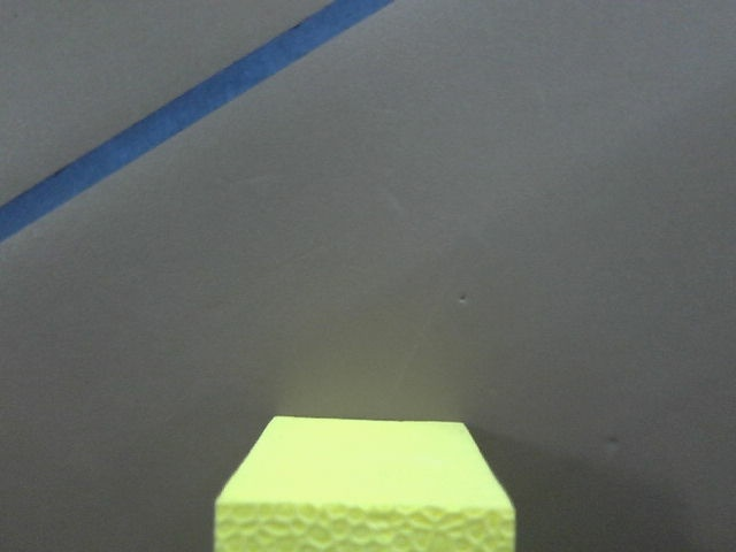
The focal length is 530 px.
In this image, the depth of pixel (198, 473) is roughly 16.8 cm.
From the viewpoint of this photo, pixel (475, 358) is 16.7 cm away.
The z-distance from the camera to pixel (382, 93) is 16.8 cm.
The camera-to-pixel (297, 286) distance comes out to 16.8 cm.
